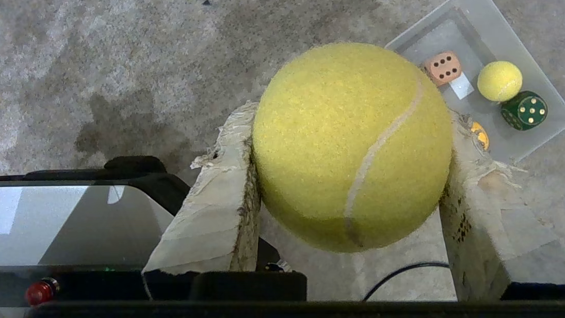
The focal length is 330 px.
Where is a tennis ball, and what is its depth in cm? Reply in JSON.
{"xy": [501, 78], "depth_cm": 51.9}
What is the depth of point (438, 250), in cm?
60.3
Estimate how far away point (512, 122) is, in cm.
55.4
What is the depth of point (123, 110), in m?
0.614
